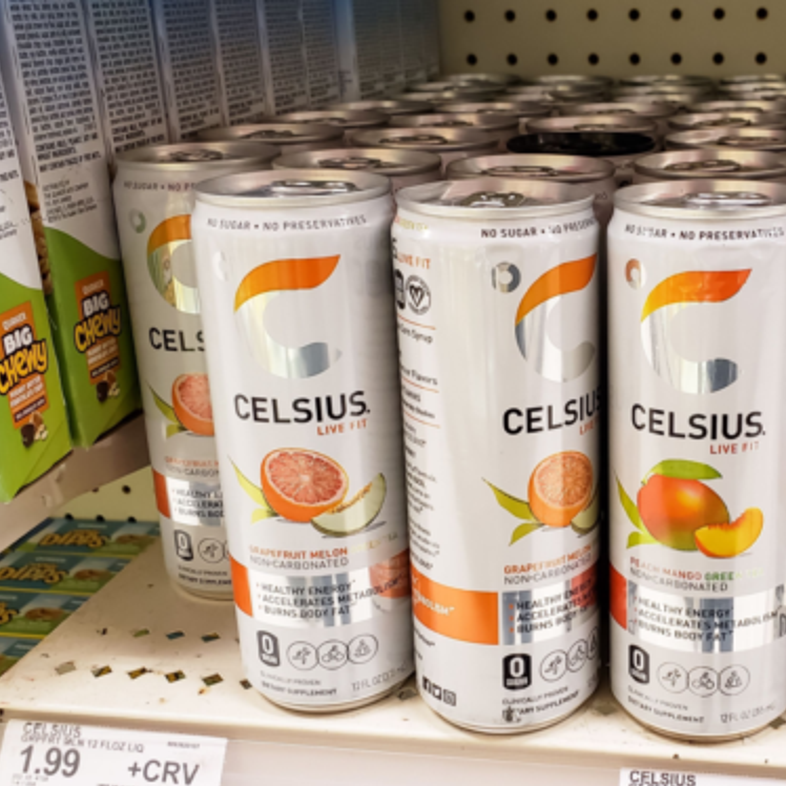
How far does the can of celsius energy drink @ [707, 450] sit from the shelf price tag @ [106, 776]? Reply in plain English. About 211 mm, straight-line.
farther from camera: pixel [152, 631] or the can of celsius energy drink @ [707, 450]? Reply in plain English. Pixel [152, 631], it's more distant.
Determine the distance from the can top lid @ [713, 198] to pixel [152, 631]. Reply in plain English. Straight line: 251 mm.
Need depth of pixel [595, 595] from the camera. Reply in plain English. I'd say 449 mm.
